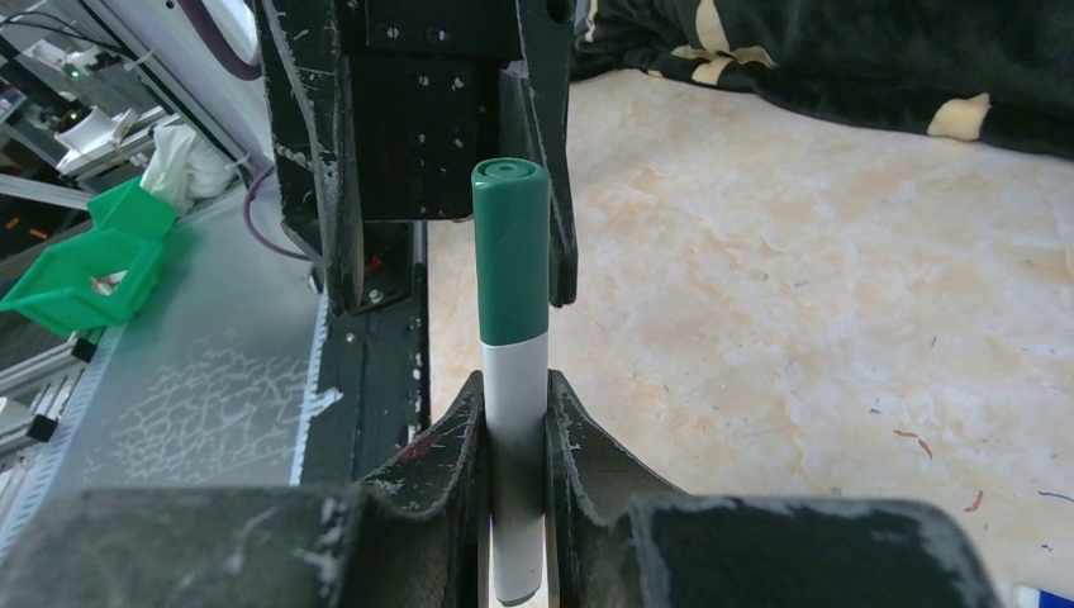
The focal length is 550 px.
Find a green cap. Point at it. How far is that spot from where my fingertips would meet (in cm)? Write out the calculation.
Where the fingertips would meet: pixel (522, 383), depth ≈ 14.9 cm
Green cap: pixel (512, 186), depth ≈ 8.6 cm
Forward = object depth - fingertip depth = 8.6 - 14.9 = -6.3 cm
Right of the fingertips ≈ 0.0 cm
Down from the fingertips ≈ -3.9 cm
Straight-line distance = √(forward² + right² + down²) = √((-6.3)² + 0.0² + (-3.9)²) = 7.4 cm
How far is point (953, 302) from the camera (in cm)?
35.4
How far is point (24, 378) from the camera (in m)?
0.74
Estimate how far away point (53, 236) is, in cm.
274.8
